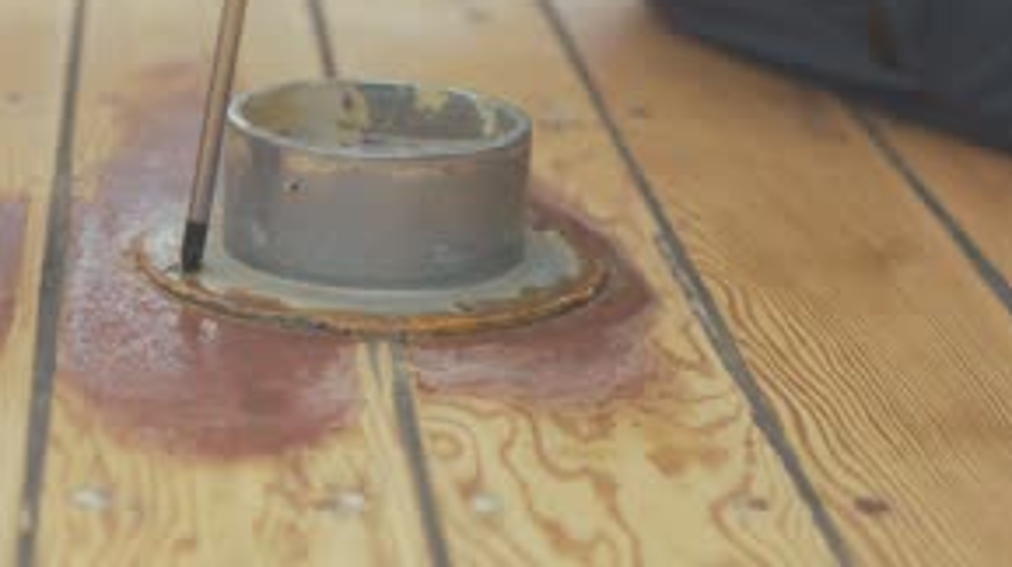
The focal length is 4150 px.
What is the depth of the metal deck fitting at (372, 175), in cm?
130.7
